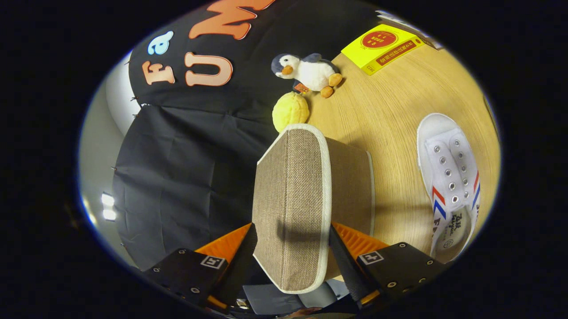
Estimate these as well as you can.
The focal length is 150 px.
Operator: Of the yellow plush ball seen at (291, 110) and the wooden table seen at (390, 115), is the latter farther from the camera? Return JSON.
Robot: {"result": false}
